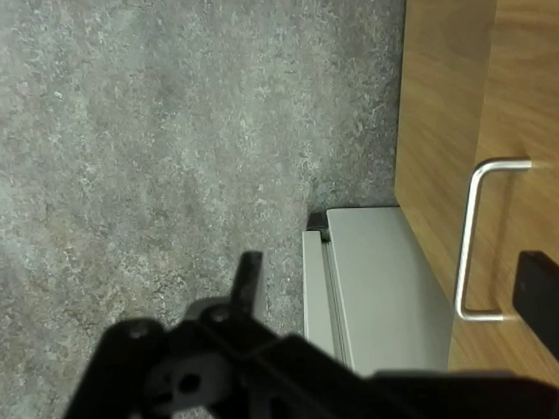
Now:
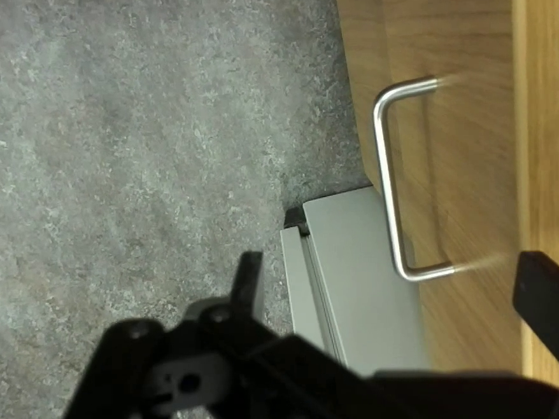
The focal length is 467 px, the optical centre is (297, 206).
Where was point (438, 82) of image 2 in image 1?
[532, 164]
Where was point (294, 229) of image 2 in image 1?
[316, 233]
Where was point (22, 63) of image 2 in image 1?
[94, 24]
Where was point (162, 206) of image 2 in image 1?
[193, 184]
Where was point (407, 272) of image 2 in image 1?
[463, 312]
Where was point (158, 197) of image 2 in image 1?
[192, 175]
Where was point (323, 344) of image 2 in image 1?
[333, 348]
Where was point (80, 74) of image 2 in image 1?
[146, 46]
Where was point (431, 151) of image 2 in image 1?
[508, 215]
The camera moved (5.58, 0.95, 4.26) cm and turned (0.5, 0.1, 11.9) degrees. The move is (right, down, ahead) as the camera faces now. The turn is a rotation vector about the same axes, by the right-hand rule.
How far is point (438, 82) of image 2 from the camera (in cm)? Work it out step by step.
Match in image 1: (532, 164)
Lens distortion: small
With the camera's turn undone = (532, 164) rotated by (-0.5, -0.1, -11.9) degrees = (517, 121)
Disparity in x = 517 − 438 = 79 px
Pixels from centre = 517 − 297 = 220 px
Depth = (focal length × move right − pixels from centre × move ahead) ÷ disparity = (467 × 5.58 − 220 × 4.26) ÷ 79 = (2605.86 − 937.2) ÷ 79 = 1668.66 ÷ 79 = 21.1 cm
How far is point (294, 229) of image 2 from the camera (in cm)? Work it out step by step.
Match in image 1: (316, 233)
Lens distortion: small
With the camera's turn undone = (316, 233) rotated by (-0.5, -0.1, -11.9) degrees = (321, 233)
Disparity in x = 321 − 294 = 27 px
Pixels from centre = 321 − 297 = 24 px
Depth = (focal length × move right − pixels from centre × move ahead) ÷ disparity = (467 × 5.58 − 24 × 4.26) ÷ 27 = (2605.86 − 102.24) ÷ 27 = 2503.62 ÷ 27 = 92.7 cm
